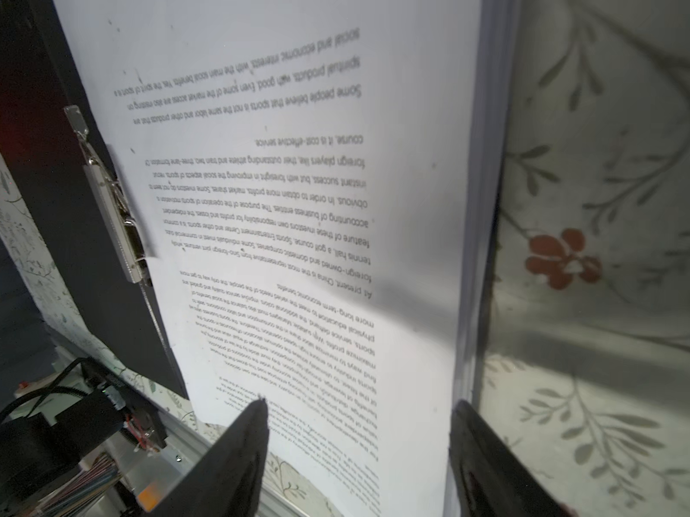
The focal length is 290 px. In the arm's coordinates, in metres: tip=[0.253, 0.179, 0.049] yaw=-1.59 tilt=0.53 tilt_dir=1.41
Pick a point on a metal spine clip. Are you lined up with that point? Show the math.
Metal spine clip: pixel (108, 194)
Going straight down, the gripper lands at: (395, 356)
Offset right in the picture ≈ -0.172 m
Offset up in the picture ≈ 0.048 m
Picture right, in the arm's axes = (cos(yaw), sin(yaw)) = (cos(-1.59), sin(-1.59)) = (-0.019, -1.000)
Picture up, in the arm's axes = (-sin(yaw), cos(yaw)) = (1.000, -0.019)
Move = offset right × picture right + offset up × picture up = -0.172 × (-0.019, -1.000) + 0.048 × (1.000, -0.019) = (0.051, 0.171) m
New position = tip + move = (0.253, 0.179) + (0.051, 0.171) = (0.304, 0.350) m
Length of the move = √(0.051² + 0.171²) = 0.178 m
Lined up (within 0.02 m)? 0.178 ≥ 0.02, so no
